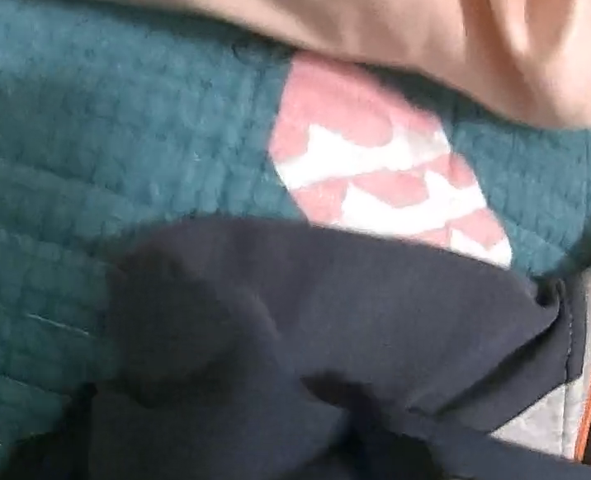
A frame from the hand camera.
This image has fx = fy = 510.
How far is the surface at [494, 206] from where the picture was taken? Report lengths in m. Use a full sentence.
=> Looking through the camera, the surface at [494, 206] is about 0.161 m away.
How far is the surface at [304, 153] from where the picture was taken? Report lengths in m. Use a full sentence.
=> Looking through the camera, the surface at [304, 153] is about 0.144 m away.
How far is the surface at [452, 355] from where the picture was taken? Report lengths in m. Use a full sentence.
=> Looking through the camera, the surface at [452, 355] is about 0.133 m away.
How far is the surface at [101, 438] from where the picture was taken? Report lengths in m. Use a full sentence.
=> Looking through the camera, the surface at [101, 438] is about 0.096 m away.
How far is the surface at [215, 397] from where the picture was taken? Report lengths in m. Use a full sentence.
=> Looking through the camera, the surface at [215, 397] is about 0.098 m away.
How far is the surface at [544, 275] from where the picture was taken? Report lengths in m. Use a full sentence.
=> Looking through the camera, the surface at [544, 275] is about 0.161 m away.
